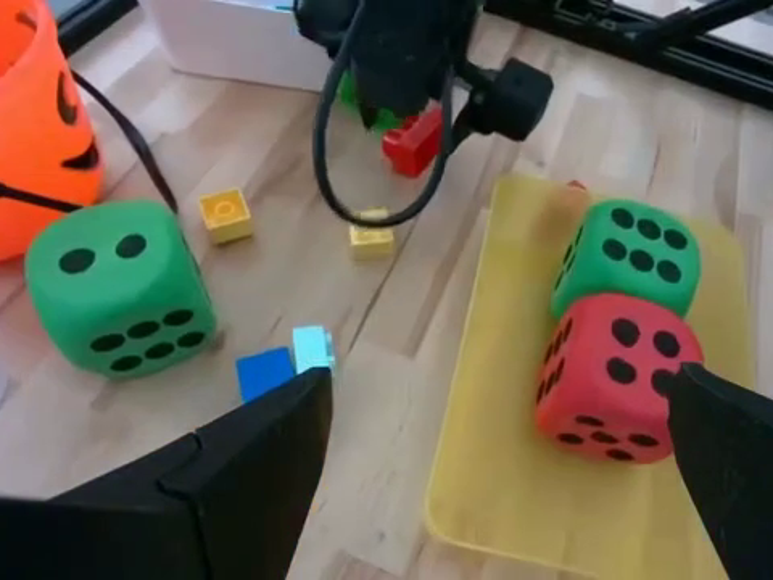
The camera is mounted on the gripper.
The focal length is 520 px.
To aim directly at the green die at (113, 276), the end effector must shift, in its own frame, down.
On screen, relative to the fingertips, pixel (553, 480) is lower.
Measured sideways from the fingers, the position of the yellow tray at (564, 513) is 6.2 centimeters to the right.
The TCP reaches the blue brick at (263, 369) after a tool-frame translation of 12.4 centimeters to the left, 9.6 centimeters down and 18.7 centimeters forward.
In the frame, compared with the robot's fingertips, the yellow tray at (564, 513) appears lower.
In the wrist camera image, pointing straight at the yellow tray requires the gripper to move down.
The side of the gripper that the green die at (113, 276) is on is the left.
